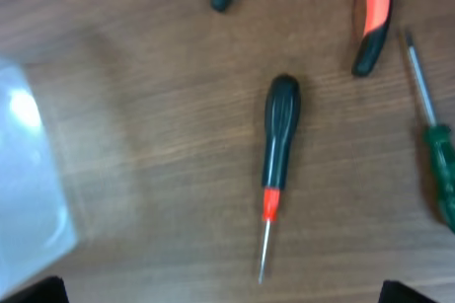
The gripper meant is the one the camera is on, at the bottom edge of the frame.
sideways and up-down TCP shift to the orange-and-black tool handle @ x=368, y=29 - Right 9.0 cm and up 7.3 cm
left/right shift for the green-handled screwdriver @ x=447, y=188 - Right 14.1 cm
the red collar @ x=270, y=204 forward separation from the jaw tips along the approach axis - 12.4 cm
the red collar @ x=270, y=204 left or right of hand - Right
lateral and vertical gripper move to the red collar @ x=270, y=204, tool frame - Right 3.3 cm and down 4.0 cm
